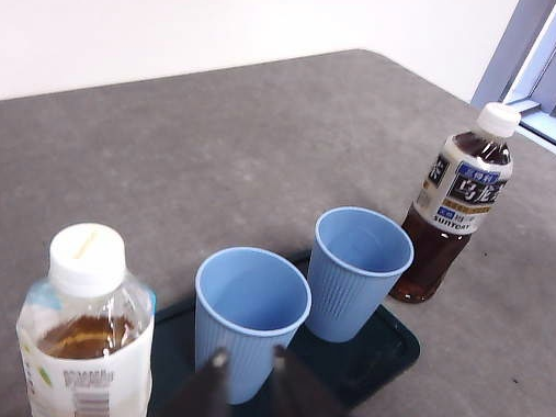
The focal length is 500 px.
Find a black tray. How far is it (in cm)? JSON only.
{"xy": [354, 368], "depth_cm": 44.6}
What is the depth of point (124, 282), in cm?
23.1
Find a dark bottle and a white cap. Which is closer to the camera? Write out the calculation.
Dark bottle: pixel (468, 175), depth ≈ 41.2 cm
White cap: pixel (88, 263), depth ≈ 20.7 cm
Compare the depths: 20.7 < 41.2
Closer to the camera: white cap
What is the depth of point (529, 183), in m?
0.766
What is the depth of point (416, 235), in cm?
47.4
